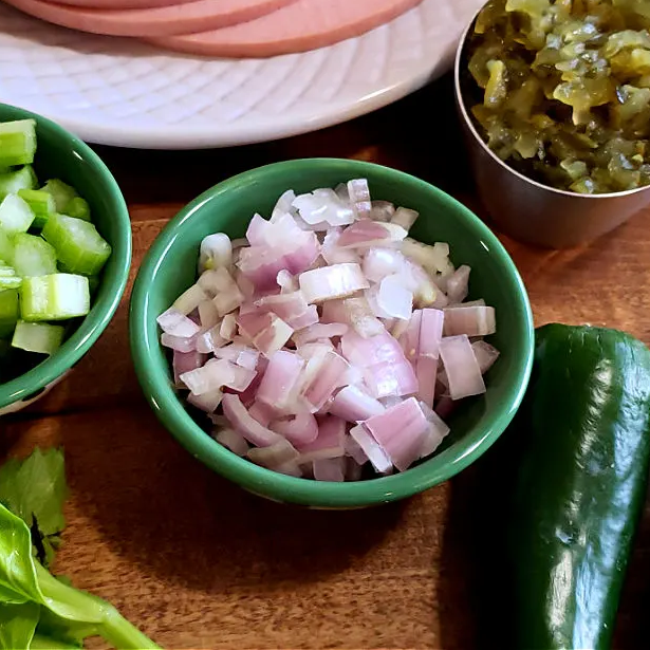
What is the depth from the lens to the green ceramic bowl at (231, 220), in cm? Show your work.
Opposite edges: (129, 333), (534, 333)
Actual size parallel to the image plane ≈ 9.5 cm
Size in pixels = 534 - 129 = 405 px
Focal length ≈ 880 px
Depth = focal length × actual size / size in pixels = 880 × 9.5 / 405 = 20.6 cm
